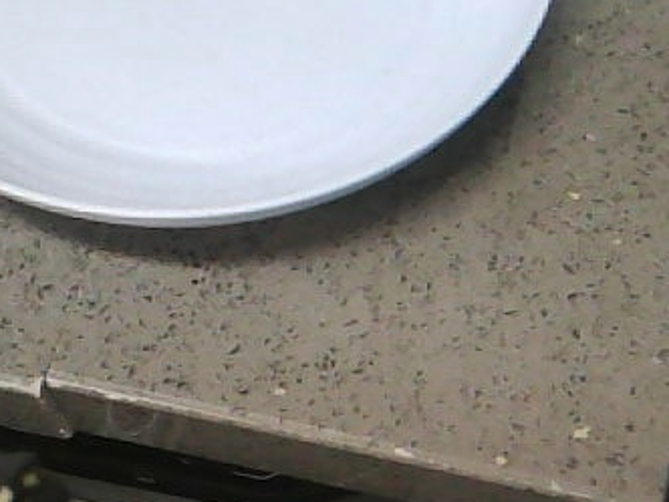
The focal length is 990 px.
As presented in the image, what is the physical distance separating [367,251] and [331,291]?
0.055ft

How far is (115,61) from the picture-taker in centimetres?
31.2

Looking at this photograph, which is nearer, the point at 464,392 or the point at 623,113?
the point at 464,392

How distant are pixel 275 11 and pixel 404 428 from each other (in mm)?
145

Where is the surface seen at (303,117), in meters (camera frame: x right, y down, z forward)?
(-0.009, -0.040, 0.301)

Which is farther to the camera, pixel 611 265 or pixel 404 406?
pixel 611 265

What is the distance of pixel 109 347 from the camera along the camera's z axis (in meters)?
0.268

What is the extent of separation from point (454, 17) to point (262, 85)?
0.065 m

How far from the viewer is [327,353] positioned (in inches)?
10.53

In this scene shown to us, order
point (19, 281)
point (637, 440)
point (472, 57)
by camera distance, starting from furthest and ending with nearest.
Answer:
point (472, 57) → point (19, 281) → point (637, 440)

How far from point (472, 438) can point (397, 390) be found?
23 millimetres

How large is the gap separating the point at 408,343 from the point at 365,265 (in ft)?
0.087

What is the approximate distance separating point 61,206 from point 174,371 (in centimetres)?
5.2

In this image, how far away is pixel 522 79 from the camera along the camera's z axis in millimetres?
314

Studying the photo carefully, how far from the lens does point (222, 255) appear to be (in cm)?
28.2

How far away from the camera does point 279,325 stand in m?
0.271

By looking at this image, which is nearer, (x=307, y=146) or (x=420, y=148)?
(x=420, y=148)

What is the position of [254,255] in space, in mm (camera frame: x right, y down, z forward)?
(-23, 1, 282)

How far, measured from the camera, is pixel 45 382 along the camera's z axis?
26.4cm

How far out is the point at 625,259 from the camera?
0.282m

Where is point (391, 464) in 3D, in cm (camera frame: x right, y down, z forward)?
(1.5, 5.5, 25.6)

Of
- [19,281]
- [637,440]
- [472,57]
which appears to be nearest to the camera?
[637,440]

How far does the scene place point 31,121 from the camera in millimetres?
299
